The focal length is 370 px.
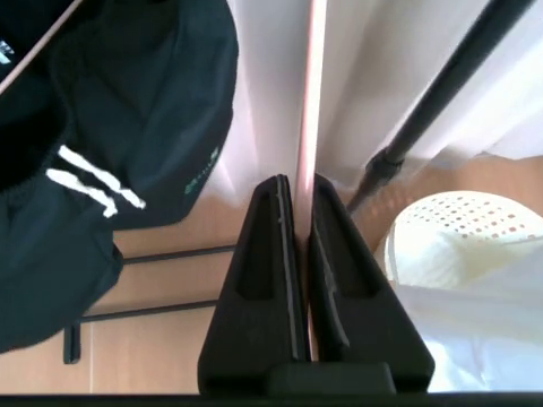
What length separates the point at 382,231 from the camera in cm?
127.1

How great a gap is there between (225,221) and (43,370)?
72.1 centimetres

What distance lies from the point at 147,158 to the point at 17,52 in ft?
0.523

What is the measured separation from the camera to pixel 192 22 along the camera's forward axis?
1.253 ft

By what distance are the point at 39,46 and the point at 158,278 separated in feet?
3.254

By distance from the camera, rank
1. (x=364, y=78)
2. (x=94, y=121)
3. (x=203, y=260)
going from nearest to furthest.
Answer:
1. (x=94, y=121)
2. (x=364, y=78)
3. (x=203, y=260)

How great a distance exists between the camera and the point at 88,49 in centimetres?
30.6

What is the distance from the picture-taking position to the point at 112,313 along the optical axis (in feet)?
3.727

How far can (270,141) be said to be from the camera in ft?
3.169

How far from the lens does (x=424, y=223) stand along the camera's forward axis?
3.914 ft

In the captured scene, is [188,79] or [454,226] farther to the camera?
[454,226]

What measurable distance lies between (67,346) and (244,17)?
1084 millimetres

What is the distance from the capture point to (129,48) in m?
0.336

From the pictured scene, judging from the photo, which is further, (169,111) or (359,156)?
(359,156)

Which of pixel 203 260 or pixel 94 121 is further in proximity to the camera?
pixel 203 260

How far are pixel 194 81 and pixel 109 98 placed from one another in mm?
105

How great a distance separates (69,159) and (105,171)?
0.052 metres

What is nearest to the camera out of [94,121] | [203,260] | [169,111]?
[94,121]

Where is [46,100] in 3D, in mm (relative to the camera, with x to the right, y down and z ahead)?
(-178, -82, 290)

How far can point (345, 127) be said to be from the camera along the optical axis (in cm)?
95.5

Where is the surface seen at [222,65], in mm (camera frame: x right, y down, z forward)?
(-57, -160, 426)

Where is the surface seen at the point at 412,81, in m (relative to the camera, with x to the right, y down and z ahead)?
(0.276, -0.240, 0.733)

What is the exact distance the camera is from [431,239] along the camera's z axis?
1.225 m
